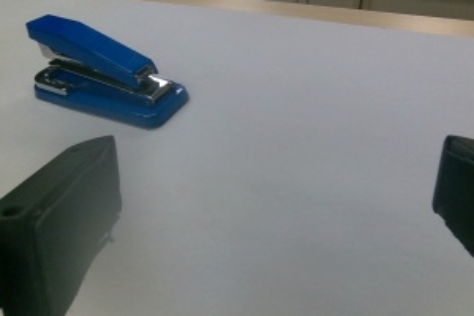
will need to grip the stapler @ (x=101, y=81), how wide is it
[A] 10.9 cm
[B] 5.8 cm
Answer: B
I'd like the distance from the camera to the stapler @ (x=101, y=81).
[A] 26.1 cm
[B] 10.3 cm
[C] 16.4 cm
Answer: A
